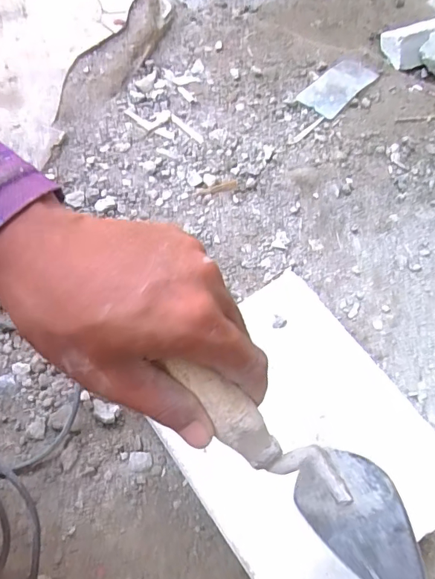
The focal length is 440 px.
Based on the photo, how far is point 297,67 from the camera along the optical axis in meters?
0.690

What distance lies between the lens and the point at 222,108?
2.085 ft

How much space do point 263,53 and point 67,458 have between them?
2.075 ft

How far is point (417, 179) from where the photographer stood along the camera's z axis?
1.920ft

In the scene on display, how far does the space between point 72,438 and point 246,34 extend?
0.648m

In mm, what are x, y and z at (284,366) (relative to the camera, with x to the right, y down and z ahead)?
(63, 72, 414)

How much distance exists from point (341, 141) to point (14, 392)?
51.9 cm

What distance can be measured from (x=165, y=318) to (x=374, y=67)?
673mm

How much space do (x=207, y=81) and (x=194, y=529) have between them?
0.591 meters

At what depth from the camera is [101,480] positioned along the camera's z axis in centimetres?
43.1

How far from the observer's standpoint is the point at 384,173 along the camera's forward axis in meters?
0.593

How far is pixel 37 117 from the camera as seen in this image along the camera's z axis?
1.888 ft

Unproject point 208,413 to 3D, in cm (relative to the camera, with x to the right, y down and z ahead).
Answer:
(-0.5, 6.4, 22.7)

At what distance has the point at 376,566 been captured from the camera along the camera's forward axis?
25.7 cm

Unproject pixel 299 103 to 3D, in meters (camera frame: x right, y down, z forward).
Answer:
(0.120, -0.273, 0.650)

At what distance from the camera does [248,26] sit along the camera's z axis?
72.1 cm

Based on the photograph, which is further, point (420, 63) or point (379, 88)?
point (420, 63)

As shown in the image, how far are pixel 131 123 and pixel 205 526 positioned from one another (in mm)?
501

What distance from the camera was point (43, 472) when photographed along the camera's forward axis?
431 millimetres

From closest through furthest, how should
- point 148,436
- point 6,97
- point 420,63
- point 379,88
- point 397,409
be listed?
point 397,409 < point 148,436 < point 6,97 < point 379,88 < point 420,63

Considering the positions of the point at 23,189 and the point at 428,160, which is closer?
the point at 23,189

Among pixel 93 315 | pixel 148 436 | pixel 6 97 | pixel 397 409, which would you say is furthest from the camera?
pixel 6 97

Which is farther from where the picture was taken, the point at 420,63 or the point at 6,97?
the point at 420,63
